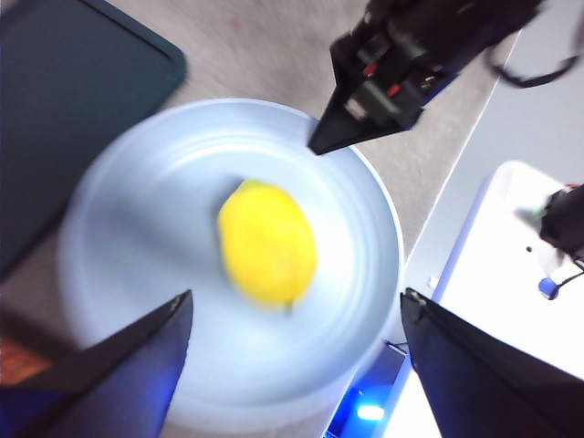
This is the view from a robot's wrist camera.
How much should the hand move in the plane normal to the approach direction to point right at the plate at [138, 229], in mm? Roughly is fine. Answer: left by 112 millimeters; down by 36 millimeters
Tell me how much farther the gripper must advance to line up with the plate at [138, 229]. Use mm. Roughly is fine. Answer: 155 millimeters
